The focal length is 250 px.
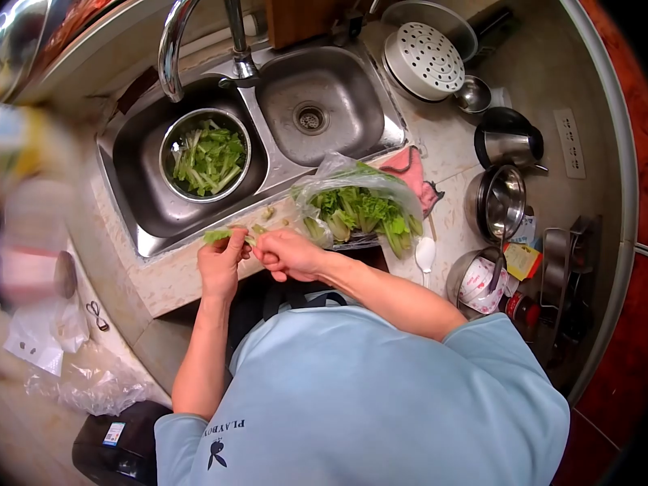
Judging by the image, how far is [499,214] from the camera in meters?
0.585

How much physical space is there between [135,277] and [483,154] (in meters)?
0.989

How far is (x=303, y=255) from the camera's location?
36.4 centimetres

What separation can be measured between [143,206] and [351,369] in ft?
2.442

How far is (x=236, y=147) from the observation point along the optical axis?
23.35 inches

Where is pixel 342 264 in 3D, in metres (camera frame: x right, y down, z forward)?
(0.029, 0.033, 0.378)

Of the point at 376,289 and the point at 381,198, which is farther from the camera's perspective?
the point at 381,198

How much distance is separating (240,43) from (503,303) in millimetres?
1016

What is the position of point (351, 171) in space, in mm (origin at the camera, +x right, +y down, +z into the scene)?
(54, -136, 464)

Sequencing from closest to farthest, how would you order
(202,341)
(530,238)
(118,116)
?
1. (202,341)
2. (118,116)
3. (530,238)

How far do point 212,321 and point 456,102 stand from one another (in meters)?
0.761

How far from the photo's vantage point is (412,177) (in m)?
0.550

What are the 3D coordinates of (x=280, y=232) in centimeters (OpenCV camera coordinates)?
(-6.8, -1.6, 38.5)

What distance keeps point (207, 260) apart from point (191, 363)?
16.6 centimetres

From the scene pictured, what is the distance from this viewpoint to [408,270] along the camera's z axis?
2.045 feet

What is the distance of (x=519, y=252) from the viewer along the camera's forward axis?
58.5 cm

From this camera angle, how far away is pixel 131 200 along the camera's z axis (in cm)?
60.1

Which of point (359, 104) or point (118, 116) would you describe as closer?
point (118, 116)

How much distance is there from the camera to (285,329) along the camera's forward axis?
0.333 meters

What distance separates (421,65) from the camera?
400mm

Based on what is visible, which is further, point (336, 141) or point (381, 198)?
point (336, 141)

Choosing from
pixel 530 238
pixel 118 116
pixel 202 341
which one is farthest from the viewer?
pixel 530 238

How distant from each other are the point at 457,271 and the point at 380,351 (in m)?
0.460
